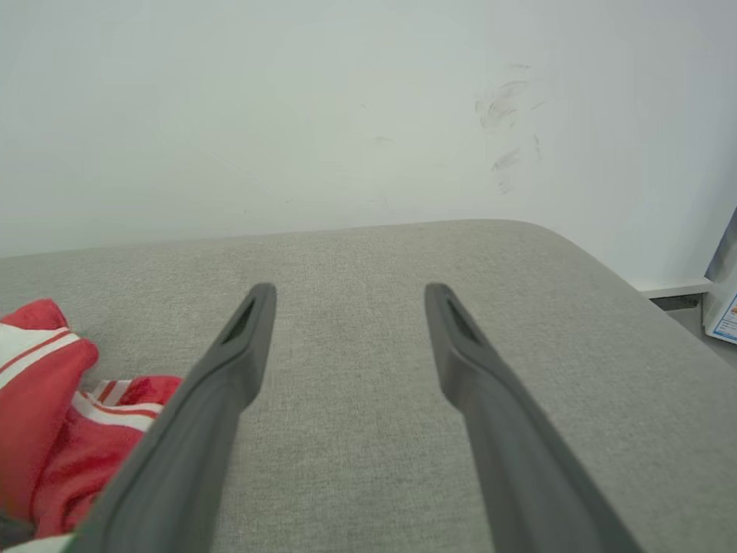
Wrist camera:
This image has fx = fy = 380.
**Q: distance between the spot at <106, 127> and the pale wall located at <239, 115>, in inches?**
About 7.8 inches

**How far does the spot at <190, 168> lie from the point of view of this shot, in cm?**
About 56.7 centimeters

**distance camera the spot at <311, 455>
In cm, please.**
About 21.0 centimeters

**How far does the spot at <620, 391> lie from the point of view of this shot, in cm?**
About 25.7 centimeters

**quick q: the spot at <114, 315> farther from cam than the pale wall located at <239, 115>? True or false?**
False

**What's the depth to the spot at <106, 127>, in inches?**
About 20.3 inches

